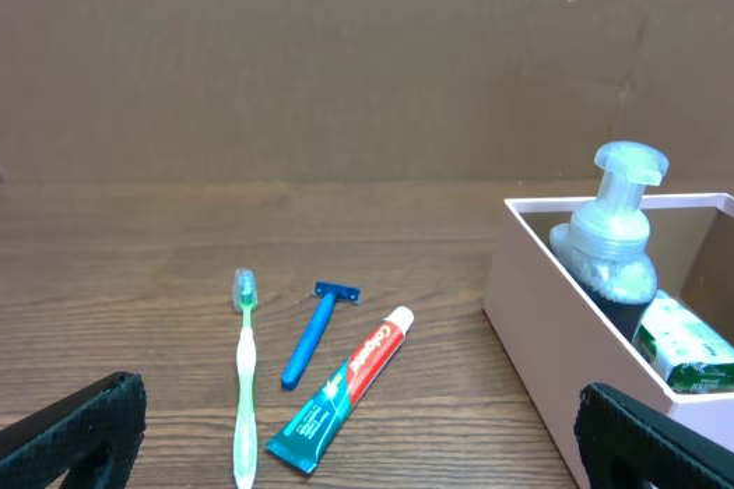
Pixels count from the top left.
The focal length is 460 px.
To close the horizontal gap between the toothbrush at column 243, row 280 and the gripper by moving only the gripper, should it be shifted right or left?
=> Left.
Suppose the planner mirrors the frame horizontally. Which side, right or left, holds the box at column 726, row 252?
=> Left.
